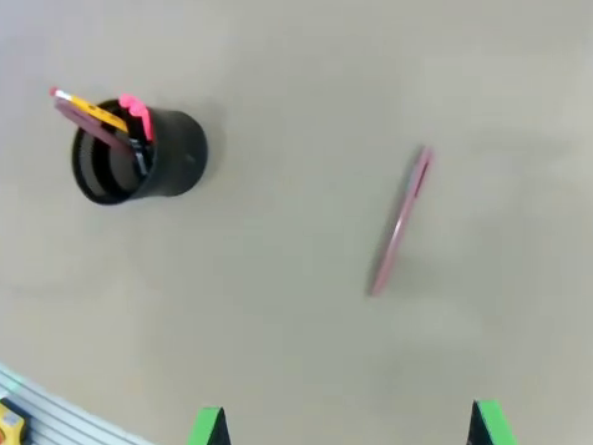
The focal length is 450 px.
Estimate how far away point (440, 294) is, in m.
0.403
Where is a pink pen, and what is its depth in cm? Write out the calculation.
Location: (426, 156)
Edges: (374, 294), (429, 147)
Size in the image = √((429 − 374)² + (294 − 147)²) = 157 px
True size ≈ 13.8 cm
Depth = focal length × true size ÷ size in the image = 450 × 13.8 ÷ 157 = 39.6 cm
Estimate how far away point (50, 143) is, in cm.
40.9
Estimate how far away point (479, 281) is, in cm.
39.6
